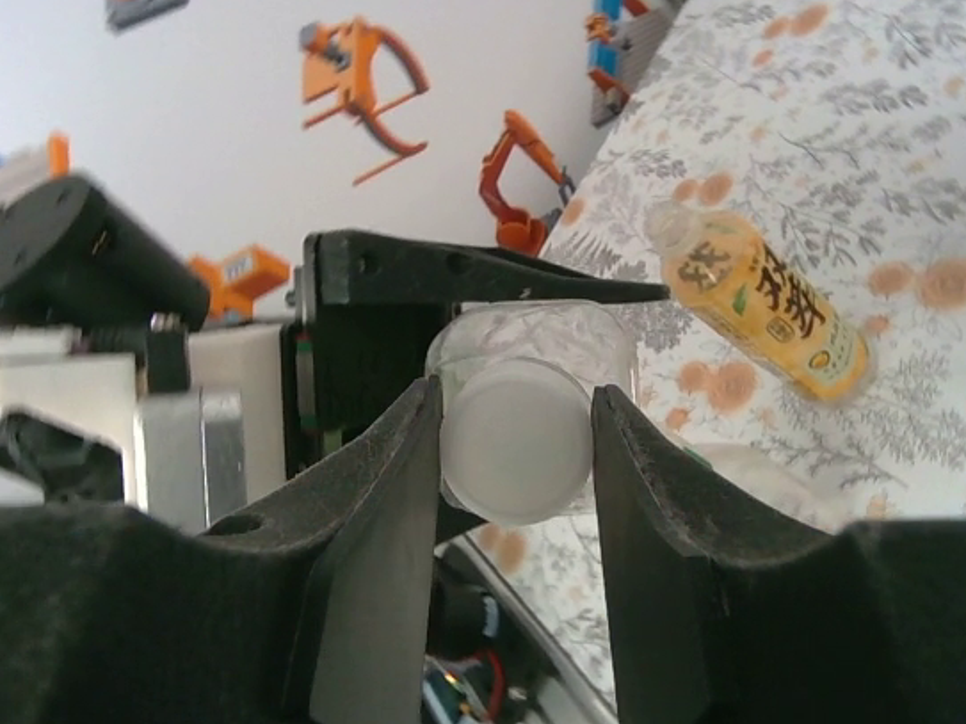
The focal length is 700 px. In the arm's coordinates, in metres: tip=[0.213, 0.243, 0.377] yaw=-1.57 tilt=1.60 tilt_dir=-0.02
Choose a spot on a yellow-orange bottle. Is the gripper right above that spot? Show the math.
Yellow-orange bottle: at (764, 306)
Going straight down, the gripper lands at: (518, 394)
Error right in the picture ≈ -0.028 m, after correcting for the viewing angle (in raw pixels, the point is right of the landing spot)
Error up in the picture ≈ 0.189 m
Picture right, in the arm's axes = (cos(yaw), sin(yaw)) = (cos(-1.57), sin(-1.57)) = (0.001, -1.000)
Picture up, in the arm's axes = (-sin(yaw), cos(yaw)) = (1.000, 0.001)
Move = error right × picture right + error up × picture up = -0.028 × (0.001, -1.000) + 0.189 × (1.000, 0.001) = (0.189, 0.028) m
Goal = tip + move = (0.213, 0.243) + (0.189, 0.028) = (0.402, 0.271) m
Length of the move = √(0.189² + 0.028²) = 0.191 m
Lined up (within 0.02 m)? 0.191 ≥ 0.02, so no
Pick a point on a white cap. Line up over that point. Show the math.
White cap: at (509, 470)
Going straight down, the gripper lands at: (518, 394)
Error right in the picture ≈ -0.004 m
Error up in the picture ≈ -0.016 m
Picture right, in the arm's axes = (cos(yaw), sin(yaw)) = (cos(-1.57), sin(-1.57)) = (0.001, -1.000)
Picture up, in the arm's axes = (-sin(yaw), cos(yaw)) = (1.000, 0.001)
Move = error right × picture right + error up × picture up = -0.004 × (0.001, -1.000) + (-0.016) × (1.000, 0.001) = (-0.016, 0.004) m
Goal = tip + move = (0.213, 0.243) + (-0.016, 0.004) = (0.197, 0.247) m
Length of the move = √((-0.016)² + 0.004²) = 0.016 m
Lined up before moving (within 0.02 m)? 0.016 < 0.02, so yes
